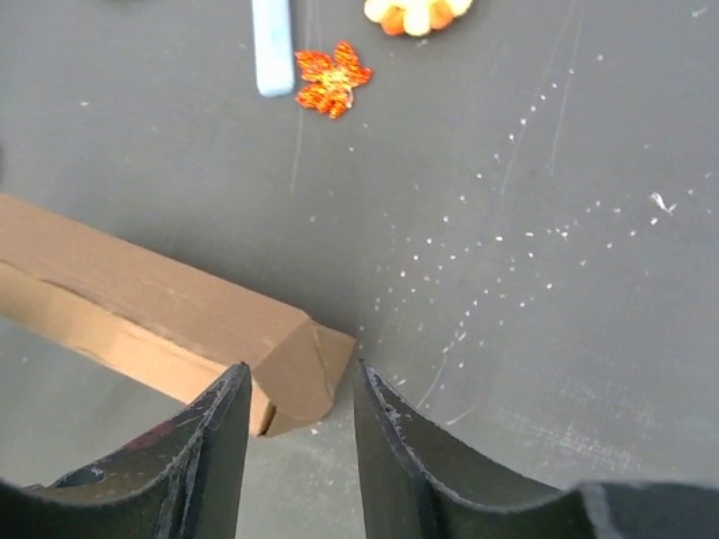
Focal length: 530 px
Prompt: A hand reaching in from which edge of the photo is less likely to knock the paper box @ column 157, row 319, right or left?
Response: Right

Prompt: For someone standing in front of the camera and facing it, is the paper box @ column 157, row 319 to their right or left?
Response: Right

